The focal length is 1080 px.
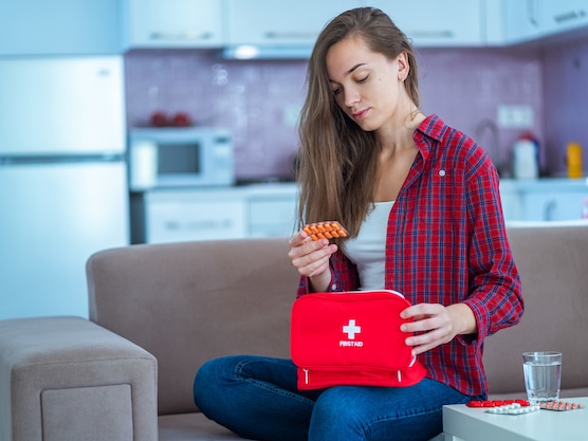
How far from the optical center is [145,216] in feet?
18.0

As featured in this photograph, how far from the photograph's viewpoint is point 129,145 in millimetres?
5704

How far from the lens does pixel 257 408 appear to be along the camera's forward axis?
2.20 meters

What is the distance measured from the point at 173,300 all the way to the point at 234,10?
131 inches

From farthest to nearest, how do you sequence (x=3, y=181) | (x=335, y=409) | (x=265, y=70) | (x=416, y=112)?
(x=265, y=70) > (x=3, y=181) > (x=416, y=112) > (x=335, y=409)

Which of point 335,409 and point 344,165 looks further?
point 344,165

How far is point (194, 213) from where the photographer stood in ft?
17.7

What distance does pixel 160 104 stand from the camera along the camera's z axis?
601 cm

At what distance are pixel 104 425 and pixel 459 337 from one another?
0.68 meters

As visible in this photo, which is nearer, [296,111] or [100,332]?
[100,332]

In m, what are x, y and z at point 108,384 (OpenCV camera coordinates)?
(-0.34, 0.30, 1.97)

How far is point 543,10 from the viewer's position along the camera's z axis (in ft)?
18.7

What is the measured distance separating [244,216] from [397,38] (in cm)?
325

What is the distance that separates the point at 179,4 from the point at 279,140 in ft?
3.28

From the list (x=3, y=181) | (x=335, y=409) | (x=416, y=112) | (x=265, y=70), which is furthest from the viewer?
(x=265, y=70)

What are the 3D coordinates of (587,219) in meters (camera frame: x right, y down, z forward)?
(0.98, 0.00, 3.58)

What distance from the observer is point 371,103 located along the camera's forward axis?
7.22ft

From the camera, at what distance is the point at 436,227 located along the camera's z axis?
2.11 metres

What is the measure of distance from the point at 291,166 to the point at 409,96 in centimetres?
381

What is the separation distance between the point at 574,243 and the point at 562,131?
371cm

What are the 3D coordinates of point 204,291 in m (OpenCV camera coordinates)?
(-0.22, 0.17, 2.61)

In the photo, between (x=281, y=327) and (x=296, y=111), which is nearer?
(x=281, y=327)

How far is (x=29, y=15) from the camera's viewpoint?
5850 millimetres
